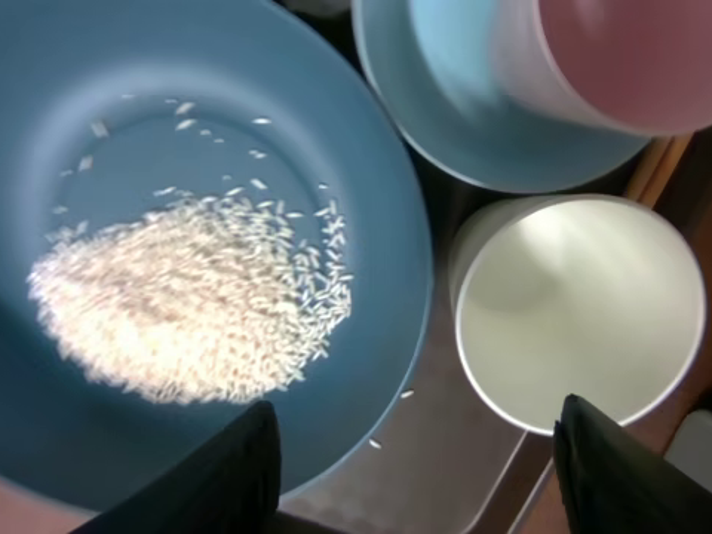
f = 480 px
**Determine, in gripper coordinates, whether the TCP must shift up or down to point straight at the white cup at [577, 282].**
Down.

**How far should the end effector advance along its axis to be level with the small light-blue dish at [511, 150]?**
5.3 in.

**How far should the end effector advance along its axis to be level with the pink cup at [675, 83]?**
3.1 in.

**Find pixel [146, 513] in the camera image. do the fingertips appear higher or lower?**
Higher.

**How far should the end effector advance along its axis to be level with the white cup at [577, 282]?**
4.8 in.

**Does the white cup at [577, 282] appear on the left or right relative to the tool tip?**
Right.

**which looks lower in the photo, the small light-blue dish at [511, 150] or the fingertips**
The fingertips.

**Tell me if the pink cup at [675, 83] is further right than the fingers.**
Yes.

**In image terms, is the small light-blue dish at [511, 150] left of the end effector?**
No.

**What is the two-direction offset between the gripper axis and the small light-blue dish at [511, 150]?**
Right 1.7 in and up 1.2 in.

